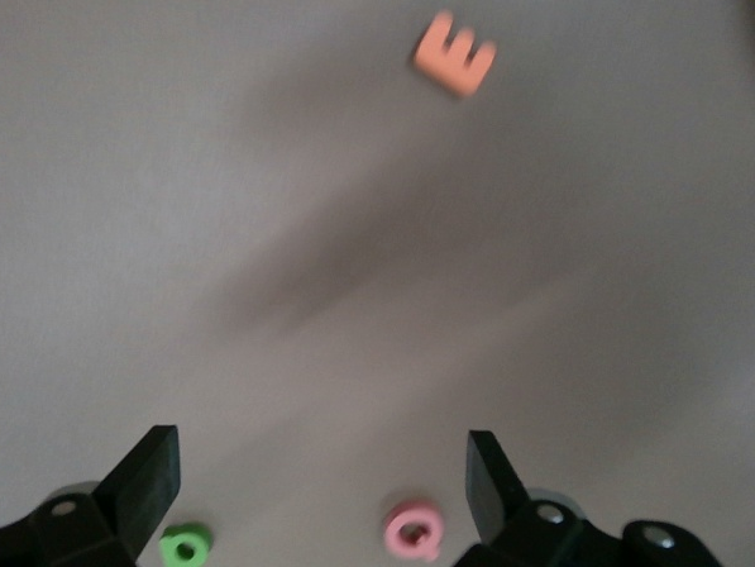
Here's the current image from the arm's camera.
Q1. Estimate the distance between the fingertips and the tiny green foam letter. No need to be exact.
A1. 16 cm

